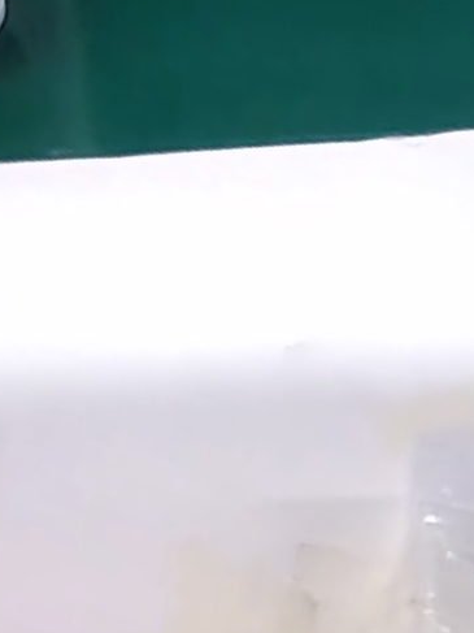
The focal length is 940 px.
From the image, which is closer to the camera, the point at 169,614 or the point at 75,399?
the point at 169,614

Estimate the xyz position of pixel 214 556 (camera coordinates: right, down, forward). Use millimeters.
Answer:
(-7, 76, 292)

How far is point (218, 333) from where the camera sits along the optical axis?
34.6 cm

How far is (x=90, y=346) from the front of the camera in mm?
347

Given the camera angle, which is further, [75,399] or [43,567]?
[75,399]

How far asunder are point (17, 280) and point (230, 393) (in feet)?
0.332

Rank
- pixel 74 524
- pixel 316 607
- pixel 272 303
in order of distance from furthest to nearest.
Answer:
1. pixel 272 303
2. pixel 74 524
3. pixel 316 607

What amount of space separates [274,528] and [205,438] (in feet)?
0.138

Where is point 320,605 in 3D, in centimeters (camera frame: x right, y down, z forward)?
(2.4, 8.4, 26.8)

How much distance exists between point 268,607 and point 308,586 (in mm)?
14

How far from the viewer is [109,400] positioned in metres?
0.332

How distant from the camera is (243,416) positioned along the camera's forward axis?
1.059ft

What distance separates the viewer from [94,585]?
11.43 inches

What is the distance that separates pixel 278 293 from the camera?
353 millimetres

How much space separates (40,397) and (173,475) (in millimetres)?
58

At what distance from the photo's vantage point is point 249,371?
335mm

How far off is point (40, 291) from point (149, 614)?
0.138 meters

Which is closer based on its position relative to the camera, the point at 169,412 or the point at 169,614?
the point at 169,614

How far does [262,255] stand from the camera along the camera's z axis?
0.362 metres

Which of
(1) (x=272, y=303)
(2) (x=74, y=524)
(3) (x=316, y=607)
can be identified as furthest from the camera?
(1) (x=272, y=303)

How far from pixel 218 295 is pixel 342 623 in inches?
5.43

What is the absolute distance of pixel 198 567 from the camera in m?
0.291

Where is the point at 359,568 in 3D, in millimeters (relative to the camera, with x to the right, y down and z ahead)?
(36, 73, 269)
